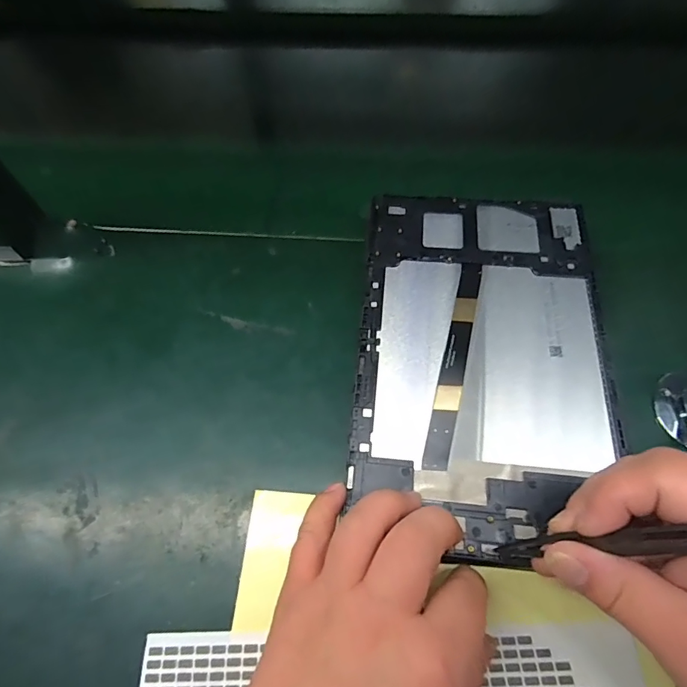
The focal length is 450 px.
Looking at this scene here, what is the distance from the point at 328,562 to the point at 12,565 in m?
0.186

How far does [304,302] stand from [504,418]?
15.6 cm

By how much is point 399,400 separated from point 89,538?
0.194 meters

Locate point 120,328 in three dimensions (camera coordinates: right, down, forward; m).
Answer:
(-0.161, -0.011, 0.321)

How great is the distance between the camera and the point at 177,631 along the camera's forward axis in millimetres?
232

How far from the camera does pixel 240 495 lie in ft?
0.869

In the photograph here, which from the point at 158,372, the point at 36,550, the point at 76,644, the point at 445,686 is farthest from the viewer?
the point at 158,372

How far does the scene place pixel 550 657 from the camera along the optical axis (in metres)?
0.223

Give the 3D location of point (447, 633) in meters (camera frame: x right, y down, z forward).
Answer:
(0.039, 0.109, 0.167)

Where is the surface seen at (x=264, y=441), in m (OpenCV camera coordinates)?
(-0.048, 0.061, 0.276)

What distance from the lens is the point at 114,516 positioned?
0.261 meters

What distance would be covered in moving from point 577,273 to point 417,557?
216 millimetres

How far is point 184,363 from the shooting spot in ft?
1.001

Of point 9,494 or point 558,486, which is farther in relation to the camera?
point 9,494

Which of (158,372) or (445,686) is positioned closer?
(445,686)

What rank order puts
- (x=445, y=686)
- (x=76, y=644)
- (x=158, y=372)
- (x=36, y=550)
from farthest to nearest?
1. (x=158, y=372)
2. (x=36, y=550)
3. (x=76, y=644)
4. (x=445, y=686)

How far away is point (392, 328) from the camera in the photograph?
0.286 m

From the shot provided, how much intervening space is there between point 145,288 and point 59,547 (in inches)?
7.07

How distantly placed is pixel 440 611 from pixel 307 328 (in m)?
0.190

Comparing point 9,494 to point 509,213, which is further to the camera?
point 509,213

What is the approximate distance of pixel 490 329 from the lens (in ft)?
0.922

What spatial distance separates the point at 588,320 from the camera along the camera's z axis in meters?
0.283

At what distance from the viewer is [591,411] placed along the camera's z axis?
257 millimetres
